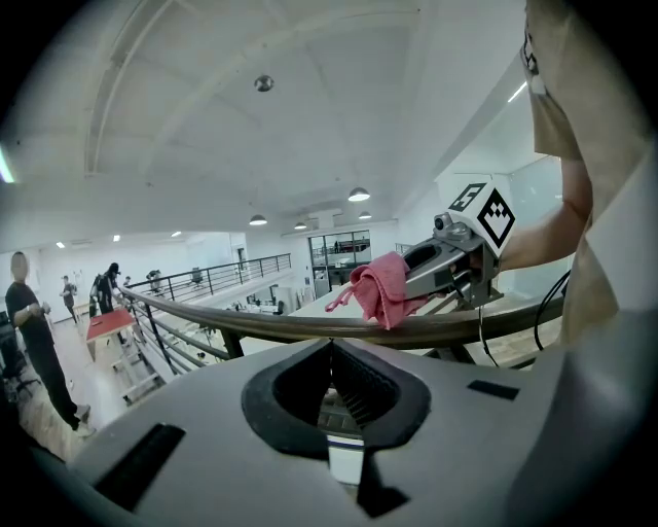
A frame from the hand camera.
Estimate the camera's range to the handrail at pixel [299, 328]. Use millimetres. 419 mm
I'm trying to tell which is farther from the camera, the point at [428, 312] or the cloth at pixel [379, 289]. the point at [428, 312]
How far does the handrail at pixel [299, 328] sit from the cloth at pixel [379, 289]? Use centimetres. 33.4 cm
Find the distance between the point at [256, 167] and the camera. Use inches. 147.6 in
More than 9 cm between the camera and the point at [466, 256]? yes
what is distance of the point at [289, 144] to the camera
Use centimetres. 306.2 cm
